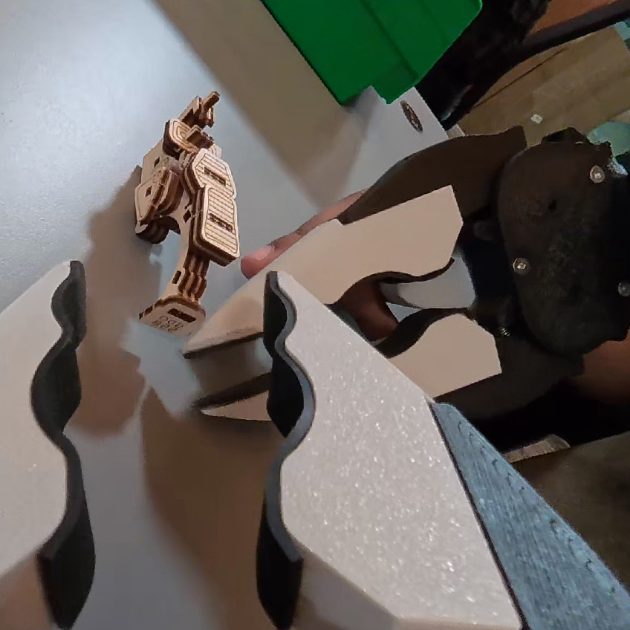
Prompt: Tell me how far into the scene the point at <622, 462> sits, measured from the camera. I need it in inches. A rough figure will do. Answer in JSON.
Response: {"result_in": 13}

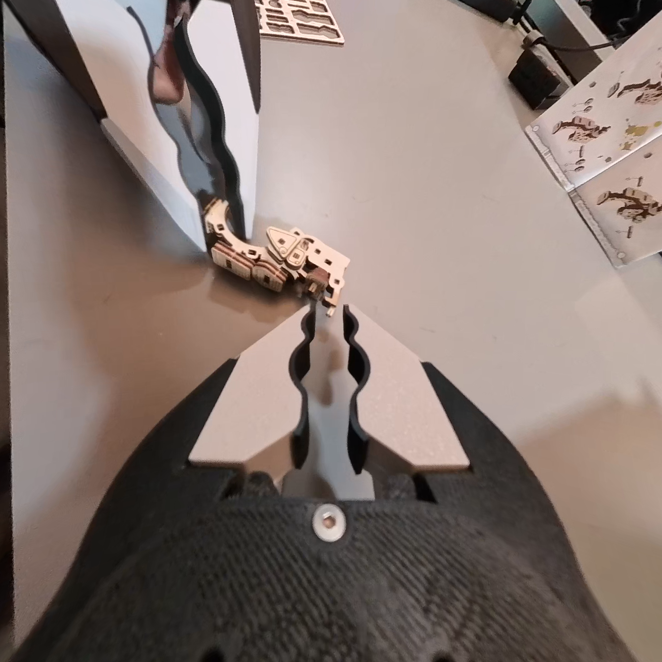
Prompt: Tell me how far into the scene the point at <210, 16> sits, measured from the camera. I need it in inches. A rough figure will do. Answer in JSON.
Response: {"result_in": 5}

